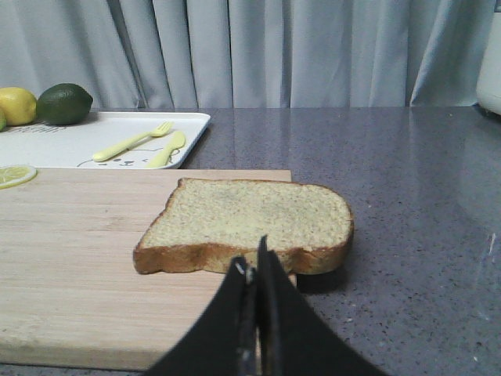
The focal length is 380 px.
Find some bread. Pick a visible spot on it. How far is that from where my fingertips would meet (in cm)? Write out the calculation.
Where the fingertips would meet: pixel (258, 284), depth ~ 11.7 cm
Bread: pixel (250, 222), depth ~ 27.0 cm
Ahead = object depth - fingertip depth = 27.0 - 11.7 = 15.3 cm
Right of the fingertips ~ -0.1 cm
Down from the fingertips ~ -0.1 cm
Distance = sqrt(ahead**2 + right**2 + down**2) = sqrt(15.3**2 + (-0.1)**2 + (-0.1)**2) = 15.3 cm
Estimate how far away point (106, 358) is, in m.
0.198
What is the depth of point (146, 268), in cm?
24.8
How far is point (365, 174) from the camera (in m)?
0.438
